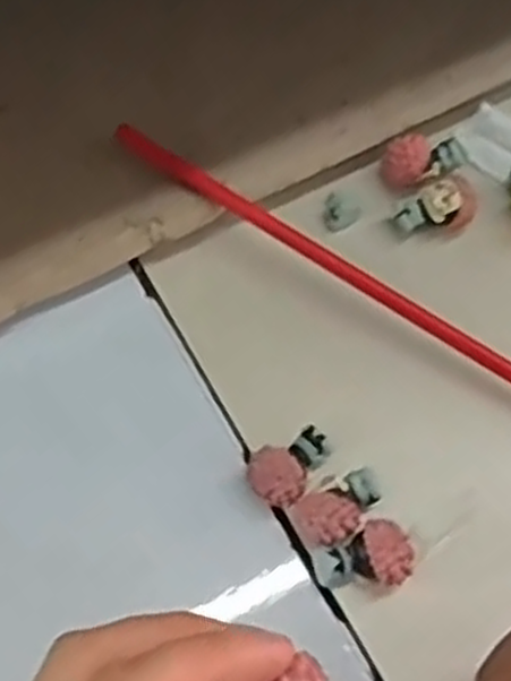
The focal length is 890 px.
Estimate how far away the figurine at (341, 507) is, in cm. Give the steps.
Opposite edges: (299, 533), (380, 492)
Actual span ≈ 2.9 cm
Span in the image = √((380 − 299)² + (533 − 492)²) = 91 px
Distance from the camera = focal length × actual span ÷ span in the image = 890 × 2.9 ÷ 91 = 28.4 cm
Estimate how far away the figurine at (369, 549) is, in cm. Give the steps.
Opposite edges: (312, 557), (415, 557)
Actual span ≈ 3.2 cm
Span in the image = 415 − 312 = 103 px
Distance from the camera = focal length × actual span ÷ span in the image = 890 × 3.2 ÷ 103 = 27.7 cm
